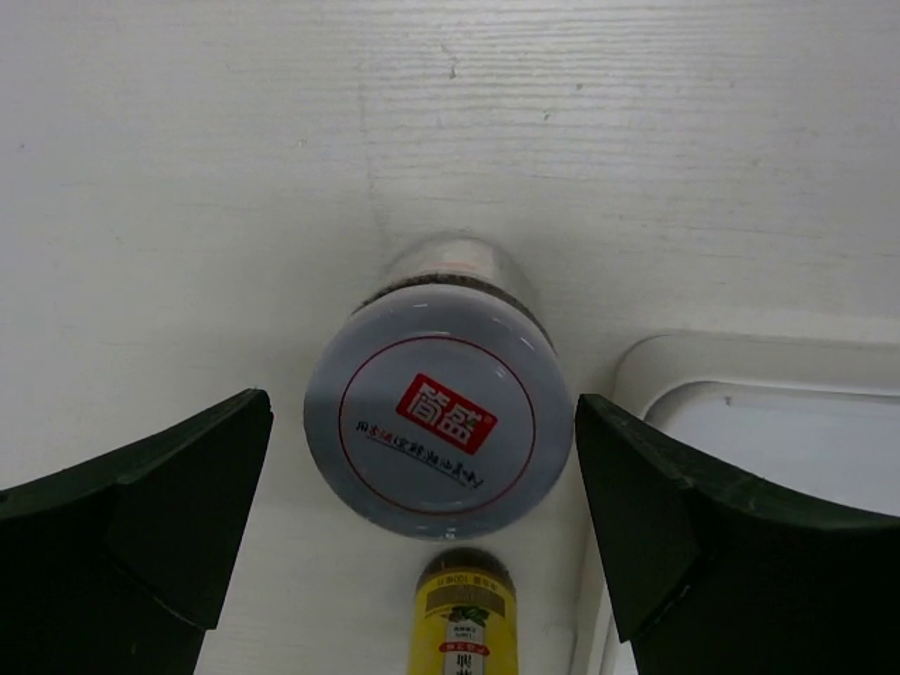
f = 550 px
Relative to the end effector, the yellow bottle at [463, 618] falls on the right.
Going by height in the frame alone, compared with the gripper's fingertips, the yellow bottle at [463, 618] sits lower.
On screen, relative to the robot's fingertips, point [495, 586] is lower.
